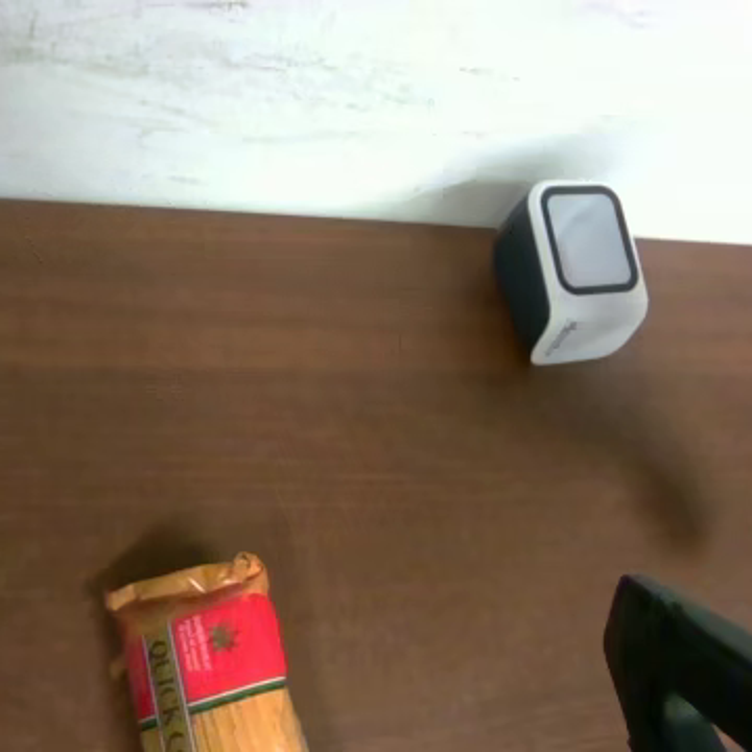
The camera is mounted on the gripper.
Getting the TCP in line with the packet @ x=203, y=656 takes 1.5 in left and 8.1 in down.
The axial distance from the jaws to the packet @ x=203, y=656 is 6.9 in.
